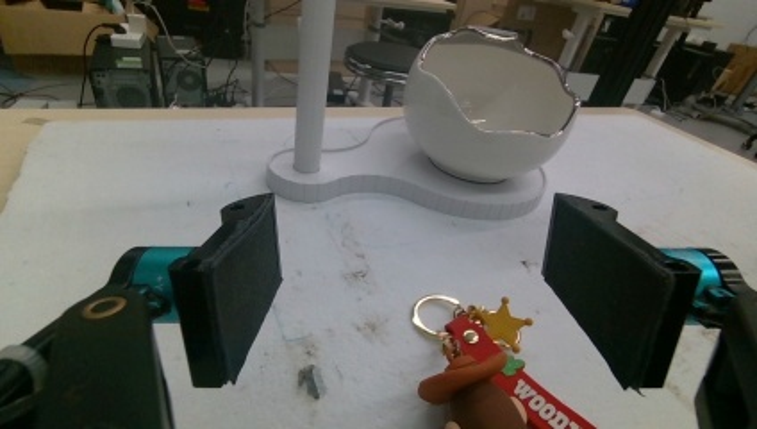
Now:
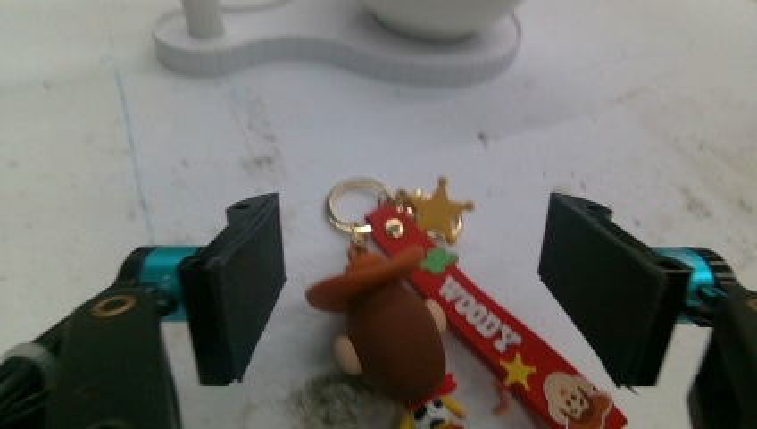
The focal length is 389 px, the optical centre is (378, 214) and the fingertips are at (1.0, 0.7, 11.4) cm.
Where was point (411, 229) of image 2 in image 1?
[485, 338]
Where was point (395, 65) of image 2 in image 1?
[451, 201]
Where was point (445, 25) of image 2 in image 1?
[486, 170]
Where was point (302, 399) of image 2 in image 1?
out of view
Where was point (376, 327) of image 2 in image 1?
[478, 414]
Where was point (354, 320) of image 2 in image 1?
[458, 410]
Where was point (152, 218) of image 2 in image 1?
[281, 317]
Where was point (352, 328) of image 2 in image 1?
[457, 416]
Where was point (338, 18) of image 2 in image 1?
[403, 161]
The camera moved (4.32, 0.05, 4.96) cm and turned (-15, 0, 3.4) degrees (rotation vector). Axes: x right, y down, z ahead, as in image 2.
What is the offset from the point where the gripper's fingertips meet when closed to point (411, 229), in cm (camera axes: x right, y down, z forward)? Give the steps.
Match in image 1: (485, 338)
Lens distortion: small
Without the rotation = (485, 338) rotated by (15, 0, -3.4) degrees = (484, 226)
Shift in x = 484 - 411 = 73 px
Pixels from centre = 484 - 378 = 106 px
Depth = (focal length * move right - pixels from centre * move ahead) / shift = (389 * 4.32 - 106 * 4.96) / 73 = (1680.48 - 525.76) / 73 = 1154.72 / 73 = 15.8 cm
Right of the camera = (x - centre x) * depth / focal length = (411 - 378) * 15.8 / 389 = 1.3 cm
Down from the camera = (y - centre y) * depth / focal length = (229 - 214) * 15.8 / 389 = 0.6 cm
Offset = (right, down, depth) - fingertips = (1.3, 0.6, 15.8) - (1.0, 0.7, 11.4) = (0.3, -0.1, 4.4) cm
Between the fingers? no
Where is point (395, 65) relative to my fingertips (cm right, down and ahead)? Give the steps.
Match in image 1: (451, 201)
Lens distortion: small
Without the rotation = (451, 201) rotated by (15, 0, -3.4) degrees = (450, 91)
Shift in x = 450 - 395 = 55 px
Pixels from centre = 450 - 378 = 72 px
Depth = (focal length * move right - pixels from centre * move ahead) / shift = (389 * 4.32 - 72 * 4.96) / 55 = (1680.48 - 357.12) / 55 = 1323.36 / 55 = 24.1 cm
Right of the camera = (x - centre x) * depth / focal length = (395 - 378) * 24.1 / 389 = 1.1 cm
Down from the camera = (y - centre y) * depth / focal length = (65 - 214) * 24.1 / 389 = -9.2 cm
Offset = (right, down, depth) - fingertips = (1.1, -9.2, 24.1) - (1.0, 0.7, 11.4) = (0.1, -9.9, 12.7) cm
Between the fingers? no
